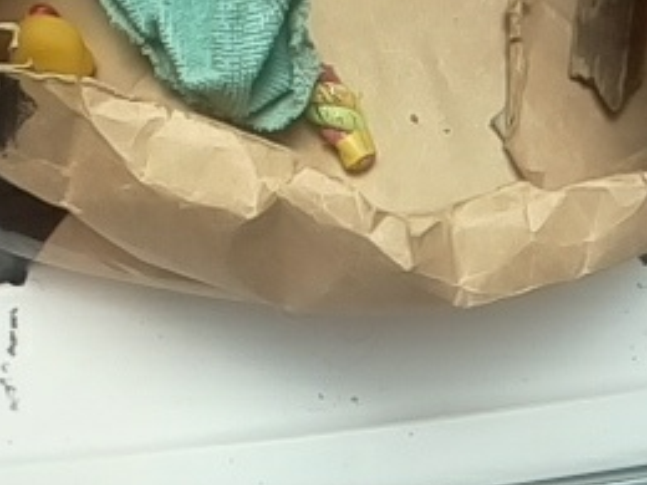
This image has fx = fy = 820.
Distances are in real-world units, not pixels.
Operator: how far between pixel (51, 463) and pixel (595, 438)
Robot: I'd say 18.7 cm.
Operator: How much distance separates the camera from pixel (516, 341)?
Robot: It's about 28.4 cm away.
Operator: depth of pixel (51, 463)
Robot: Roughly 27.3 cm.
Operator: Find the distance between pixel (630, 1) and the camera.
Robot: Maybe 28.5 cm.
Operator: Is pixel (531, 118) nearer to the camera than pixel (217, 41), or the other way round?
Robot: Pixel (217, 41) is the nearer one.
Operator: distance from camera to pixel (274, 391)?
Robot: Estimated at 27.9 cm.
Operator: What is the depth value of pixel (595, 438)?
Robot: It's roughly 28.0 cm from the lens.
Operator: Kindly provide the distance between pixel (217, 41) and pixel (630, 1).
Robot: Looks like 14.3 cm.
